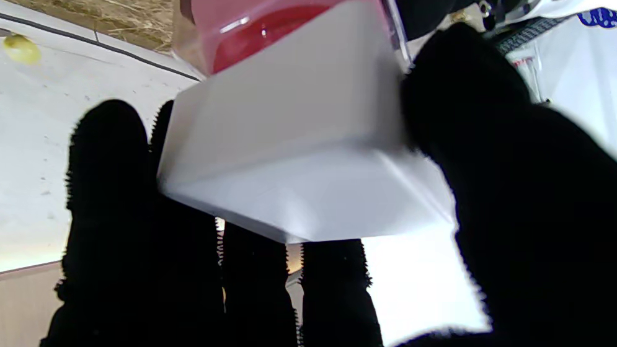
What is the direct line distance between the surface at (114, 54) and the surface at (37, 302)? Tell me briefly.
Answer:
About 38.8 centimeters apart.
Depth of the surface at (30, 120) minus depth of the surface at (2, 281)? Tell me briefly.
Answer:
6.9 centimeters farther.
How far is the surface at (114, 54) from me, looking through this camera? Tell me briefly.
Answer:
Close to 52.1 centimeters.
